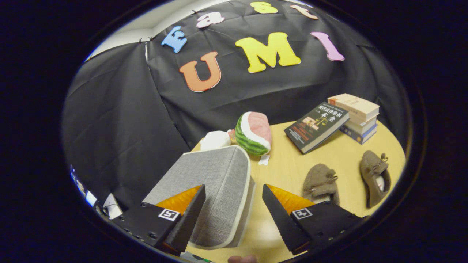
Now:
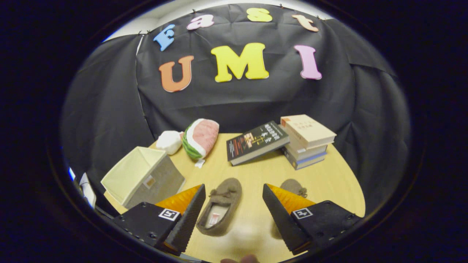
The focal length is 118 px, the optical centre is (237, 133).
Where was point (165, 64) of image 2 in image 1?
[186, 64]
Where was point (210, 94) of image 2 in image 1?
[247, 87]
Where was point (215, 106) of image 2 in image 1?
[254, 99]
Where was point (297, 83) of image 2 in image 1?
[327, 65]
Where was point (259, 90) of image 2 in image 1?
[297, 75]
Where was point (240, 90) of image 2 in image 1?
[277, 78]
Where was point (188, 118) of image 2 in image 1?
[227, 117]
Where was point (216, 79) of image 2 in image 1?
[250, 71]
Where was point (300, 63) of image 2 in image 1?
[323, 47]
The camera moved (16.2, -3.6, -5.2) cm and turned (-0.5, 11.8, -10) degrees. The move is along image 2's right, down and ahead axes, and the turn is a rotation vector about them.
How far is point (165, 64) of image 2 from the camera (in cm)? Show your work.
Match in image 1: (186, 64)
Lens distortion: too large to triangulate
Estimated depth ≈ 64.3 cm
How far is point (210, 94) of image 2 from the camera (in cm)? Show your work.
Match in image 1: (247, 87)
Lens distortion: too large to triangulate
Estimated depth ≈ 73.1 cm
